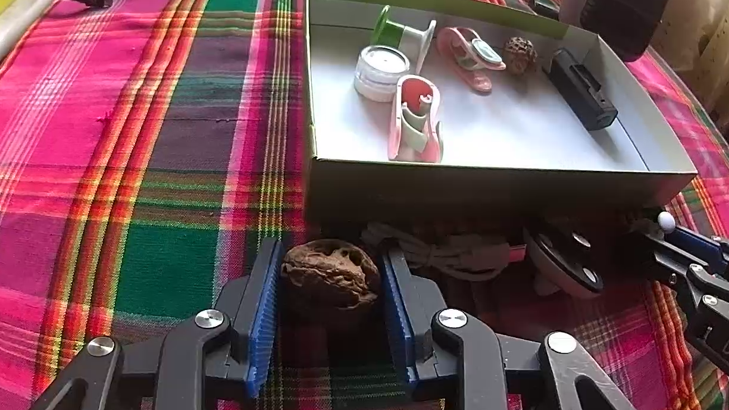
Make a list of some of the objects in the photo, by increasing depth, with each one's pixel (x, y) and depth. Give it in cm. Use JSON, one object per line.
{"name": "brown woven ball", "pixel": [334, 284], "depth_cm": 10.0}
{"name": "pink plastic clip", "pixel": [415, 135], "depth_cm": 15.4}
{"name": "white round container", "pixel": [379, 68], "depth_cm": 17.4}
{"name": "green and white spool", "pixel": [414, 43], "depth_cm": 18.6}
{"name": "pink plastic clip", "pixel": [471, 58], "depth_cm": 20.4}
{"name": "brown woven ball", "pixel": [519, 56], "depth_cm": 20.7}

